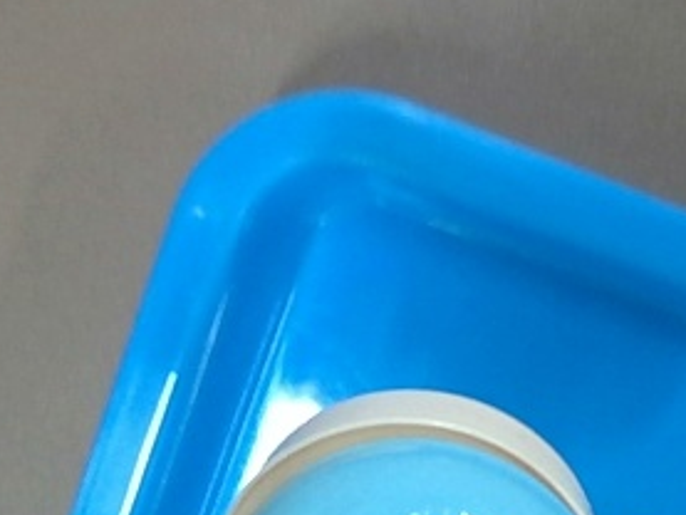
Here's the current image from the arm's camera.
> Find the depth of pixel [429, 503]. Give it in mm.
About 119 millimetres.
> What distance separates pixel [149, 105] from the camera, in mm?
The depth is 224 millimetres.
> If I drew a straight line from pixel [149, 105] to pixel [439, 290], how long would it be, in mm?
Somewhere around 78 millimetres.
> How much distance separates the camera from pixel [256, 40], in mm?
It's about 217 millimetres away.
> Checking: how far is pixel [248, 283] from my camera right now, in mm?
Depth: 202 millimetres.
